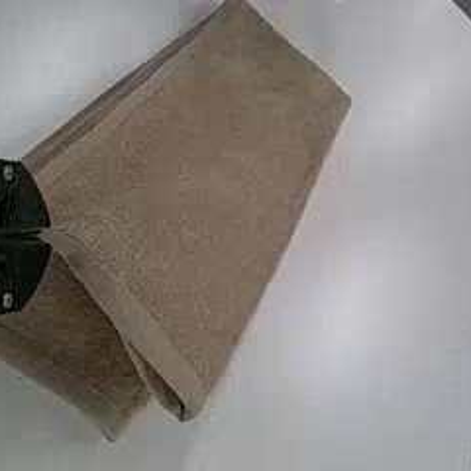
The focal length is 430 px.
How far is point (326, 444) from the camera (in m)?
0.324
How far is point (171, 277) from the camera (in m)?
0.285
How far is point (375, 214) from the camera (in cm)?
44.3
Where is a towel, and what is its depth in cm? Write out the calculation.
Pixel: (203, 167)
Edges: (36, 148), (275, 267)
Apparent span = √((275 - 36)² + (267 - 148)²) = 267 px
Real span ≈ 19.2 cm
Depth = focal length × real span / apparent span = 430 × 19.2 / 267 = 30.9 cm
